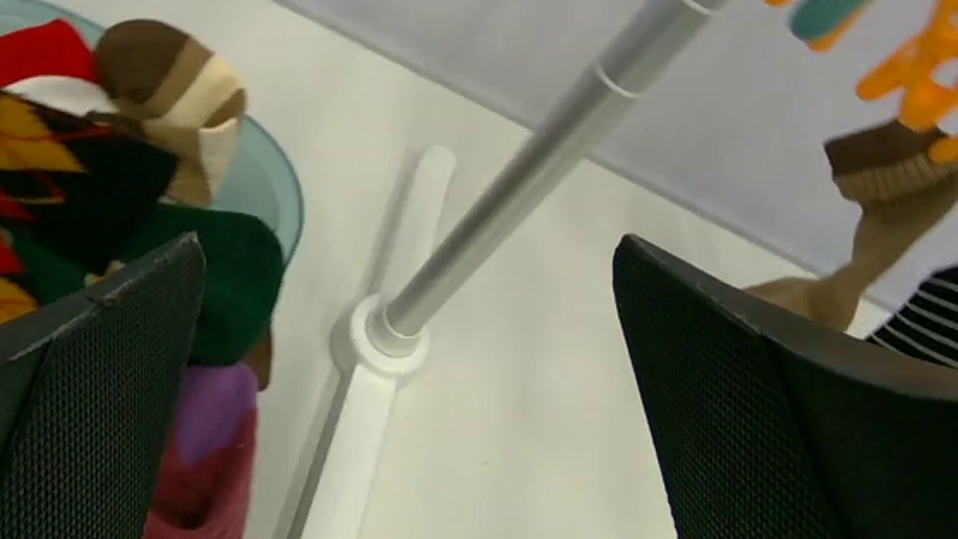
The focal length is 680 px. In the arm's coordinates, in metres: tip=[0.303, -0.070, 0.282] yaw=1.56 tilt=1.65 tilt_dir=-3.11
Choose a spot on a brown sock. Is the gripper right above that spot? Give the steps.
Brown sock: at (881, 169)
Spot straight below the gripper: (248, 494)
Gap right in the image ≈ 0.337 m
Gap up in the image ≈ 0.204 m
Image right, in the arm's axes = (cos(yaw), sin(yaw)) = (cos(1.56), sin(1.56)) = (0.011, 1.000)
Image up, in the arm's axes = (-sin(yaw), cos(yaw)) = (-1.000, 0.011)
Move = gap right × image right + gap up × image up = 0.337 × (0.011, 1.000) + 0.204 × (-1.000, 0.011) = (-0.200, 0.339) m
Goal = tip + move = (0.303, -0.070) + (-0.200, 0.339) = (0.103, 0.269) m
Distance to move = √((-0.200)² + 0.339²) = 0.394 m
Lined up (within 0.02 m)? 0.394 ≥ 0.02, so no
